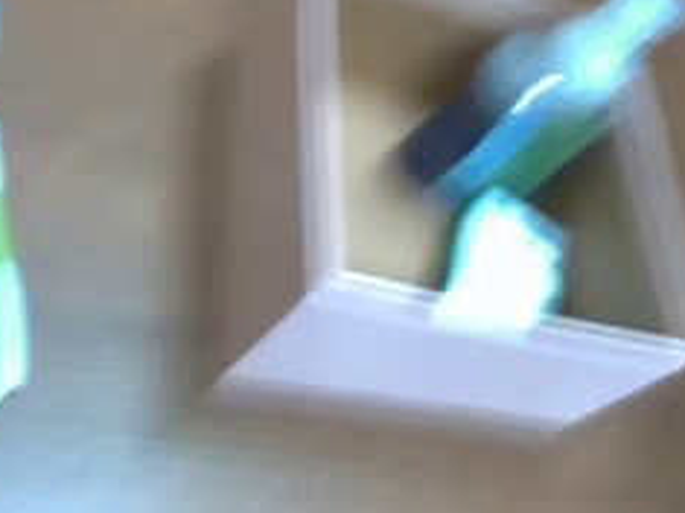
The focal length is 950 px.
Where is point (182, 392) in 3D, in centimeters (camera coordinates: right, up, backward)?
(-6.4, -5.4, -40.0)

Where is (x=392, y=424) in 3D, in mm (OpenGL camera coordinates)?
(24, -75, -439)

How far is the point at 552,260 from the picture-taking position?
19.64 inches

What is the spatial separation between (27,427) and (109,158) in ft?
0.411

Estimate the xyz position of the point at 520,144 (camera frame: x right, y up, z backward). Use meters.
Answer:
(0.088, 0.055, -0.456)

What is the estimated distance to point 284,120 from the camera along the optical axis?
0.398m

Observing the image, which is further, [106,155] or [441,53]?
[441,53]

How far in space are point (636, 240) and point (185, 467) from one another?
0.764 feet

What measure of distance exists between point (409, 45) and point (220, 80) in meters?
0.099

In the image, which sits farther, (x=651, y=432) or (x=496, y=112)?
(x=651, y=432)

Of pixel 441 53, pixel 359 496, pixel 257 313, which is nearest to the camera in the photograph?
pixel 257 313

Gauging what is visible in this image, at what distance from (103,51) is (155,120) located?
4.3 centimetres

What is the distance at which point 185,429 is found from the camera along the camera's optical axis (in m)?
0.394

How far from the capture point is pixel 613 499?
1.581ft

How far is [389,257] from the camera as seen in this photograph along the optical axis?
481 millimetres

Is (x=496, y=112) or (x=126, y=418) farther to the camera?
(x=496, y=112)

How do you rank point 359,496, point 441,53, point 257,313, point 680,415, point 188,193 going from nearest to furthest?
point 257,313
point 359,496
point 188,193
point 441,53
point 680,415

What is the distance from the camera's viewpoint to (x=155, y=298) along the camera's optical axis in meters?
0.412

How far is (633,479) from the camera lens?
0.494 meters

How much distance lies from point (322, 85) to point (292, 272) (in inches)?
2.92

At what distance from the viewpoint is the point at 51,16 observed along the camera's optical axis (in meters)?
0.451

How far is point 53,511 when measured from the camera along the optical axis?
0.358m

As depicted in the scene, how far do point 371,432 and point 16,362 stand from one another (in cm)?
15.3
